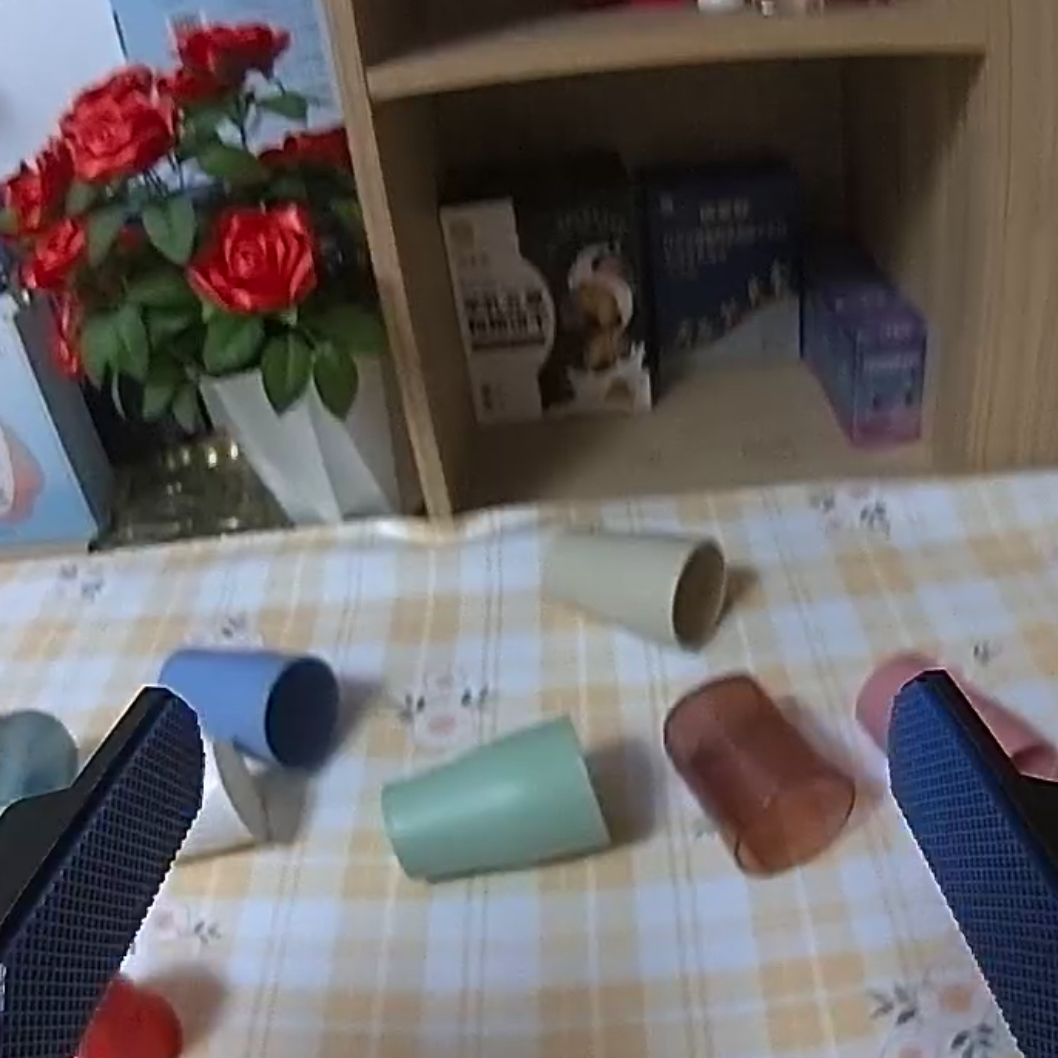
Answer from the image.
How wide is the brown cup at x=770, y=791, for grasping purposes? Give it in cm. 6.0 centimeters
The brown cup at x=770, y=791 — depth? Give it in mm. 414 millimeters
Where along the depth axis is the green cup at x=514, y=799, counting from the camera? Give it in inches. 17.4 inches
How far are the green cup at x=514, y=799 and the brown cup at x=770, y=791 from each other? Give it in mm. 123 millimeters
